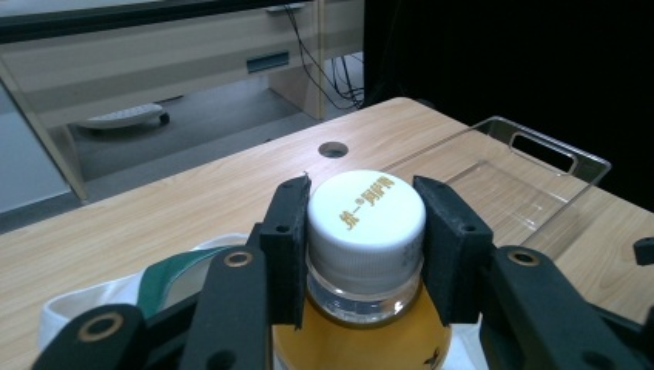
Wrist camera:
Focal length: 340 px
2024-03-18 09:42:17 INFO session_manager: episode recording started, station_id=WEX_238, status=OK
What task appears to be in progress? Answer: Gripping a bottle by its cap
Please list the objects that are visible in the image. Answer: A black gripper, a bottle with a white cap, a clear tray, wooden desks, some cables, and a white and green item are visible.
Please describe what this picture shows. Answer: The picture shows a black two-fingered gripper holding the white cap of a bottle of orange-yellow liquid over a light wooden table, with a clear tray to the right and another desk in the background.
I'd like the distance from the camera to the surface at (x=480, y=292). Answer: 7.3 centimetres.
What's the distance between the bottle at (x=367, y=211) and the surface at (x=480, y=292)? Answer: 3.2 centimetres.
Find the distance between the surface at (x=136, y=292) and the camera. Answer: 21.1 centimetres.
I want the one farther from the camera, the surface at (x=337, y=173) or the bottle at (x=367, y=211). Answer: The surface at (x=337, y=173).
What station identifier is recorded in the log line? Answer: The recorded station identifier is WEX_238.
